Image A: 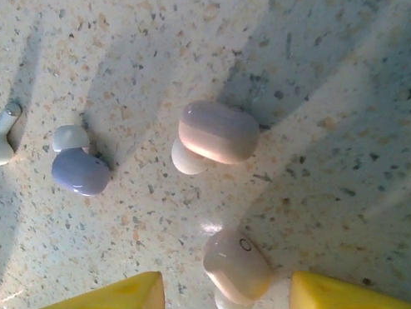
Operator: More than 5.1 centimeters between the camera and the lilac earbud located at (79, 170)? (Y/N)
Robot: Y
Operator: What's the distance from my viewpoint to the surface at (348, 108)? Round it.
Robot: It's about 7 centimeters away.
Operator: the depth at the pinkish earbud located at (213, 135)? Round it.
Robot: That's 8 centimeters.
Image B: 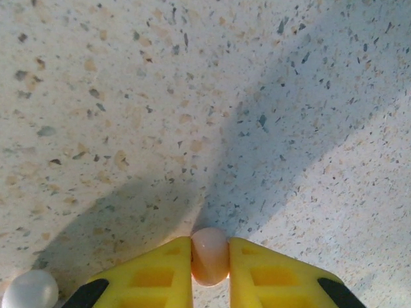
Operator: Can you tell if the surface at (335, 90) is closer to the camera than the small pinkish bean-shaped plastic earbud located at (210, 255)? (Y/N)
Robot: N
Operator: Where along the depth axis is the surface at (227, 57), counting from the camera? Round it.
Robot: Estimated at 8 centimeters.
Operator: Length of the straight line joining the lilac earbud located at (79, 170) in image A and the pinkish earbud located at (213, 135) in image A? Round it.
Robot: I'd say 6 centimeters.
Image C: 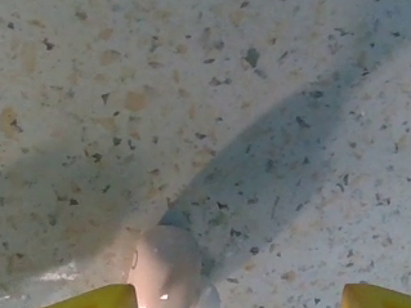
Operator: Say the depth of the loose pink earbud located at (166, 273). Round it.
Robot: Looks like 11 centimeters.
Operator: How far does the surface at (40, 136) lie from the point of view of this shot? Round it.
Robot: The camera is 10 centimeters from the surface at (40, 136).
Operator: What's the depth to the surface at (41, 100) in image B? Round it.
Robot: The camera is 6 centimeters from the surface at (41, 100) in image B.
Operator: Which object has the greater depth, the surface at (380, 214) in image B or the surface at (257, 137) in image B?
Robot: Looks like the surface at (380, 214) in image B.
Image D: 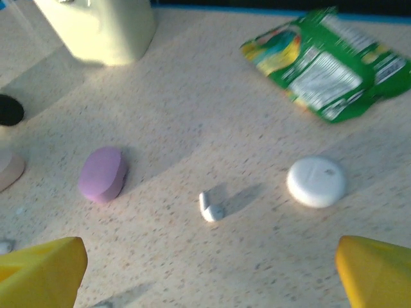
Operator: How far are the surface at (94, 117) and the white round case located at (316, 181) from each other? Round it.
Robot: Roughly 28 centimeters.
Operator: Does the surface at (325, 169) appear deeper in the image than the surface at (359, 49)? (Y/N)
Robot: N
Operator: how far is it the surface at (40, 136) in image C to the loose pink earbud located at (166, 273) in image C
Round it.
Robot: The distance is about 4 centimeters.
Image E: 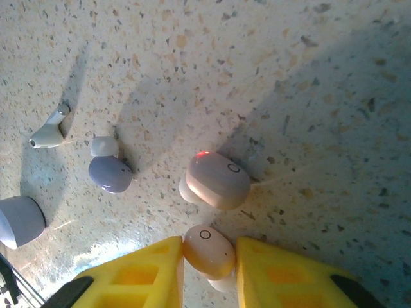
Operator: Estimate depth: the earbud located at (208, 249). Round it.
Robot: The earbud located at (208, 249) sits about 9 centimeters away.
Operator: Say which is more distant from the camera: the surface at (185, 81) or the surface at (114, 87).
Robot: That would be the surface at (114, 87).
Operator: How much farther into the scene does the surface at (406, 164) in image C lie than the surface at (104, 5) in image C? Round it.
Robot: Just about 4 centimeters.
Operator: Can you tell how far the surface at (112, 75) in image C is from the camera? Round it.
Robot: The camera is 10 centimeters from the surface at (112, 75) in image C.
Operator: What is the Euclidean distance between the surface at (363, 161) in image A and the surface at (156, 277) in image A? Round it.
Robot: Roughly 6 centimeters in a straight line.
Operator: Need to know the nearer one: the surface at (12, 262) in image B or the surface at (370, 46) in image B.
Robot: Looks like the surface at (12, 262) in image B.
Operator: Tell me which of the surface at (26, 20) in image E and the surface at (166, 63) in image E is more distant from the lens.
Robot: The surface at (26, 20) in image E is further.
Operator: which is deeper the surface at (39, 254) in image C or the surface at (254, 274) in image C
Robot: The surface at (254, 274) in image C is the more distant one.
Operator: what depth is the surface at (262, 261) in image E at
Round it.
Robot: 7 centimeters.
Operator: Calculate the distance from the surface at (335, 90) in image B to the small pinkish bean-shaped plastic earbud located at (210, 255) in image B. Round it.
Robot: Roughly 8 centimeters in a straight line.
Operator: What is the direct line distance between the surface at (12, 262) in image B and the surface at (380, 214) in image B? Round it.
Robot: Looks like 19 centimeters.
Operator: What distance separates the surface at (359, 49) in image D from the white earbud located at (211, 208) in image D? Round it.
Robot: About 24 centimeters apart.
